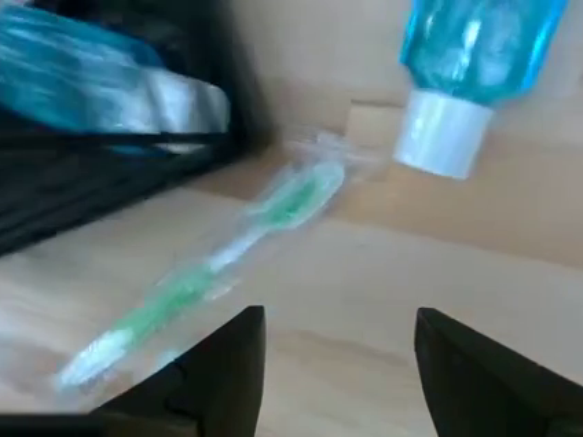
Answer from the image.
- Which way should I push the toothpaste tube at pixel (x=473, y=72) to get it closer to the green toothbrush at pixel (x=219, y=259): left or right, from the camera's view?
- Left.
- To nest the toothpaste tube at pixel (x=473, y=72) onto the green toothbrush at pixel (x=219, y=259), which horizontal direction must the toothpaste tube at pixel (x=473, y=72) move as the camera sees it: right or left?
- Left.
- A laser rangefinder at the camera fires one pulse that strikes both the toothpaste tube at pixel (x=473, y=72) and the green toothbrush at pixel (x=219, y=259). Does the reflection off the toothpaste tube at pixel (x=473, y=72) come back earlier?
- Yes.
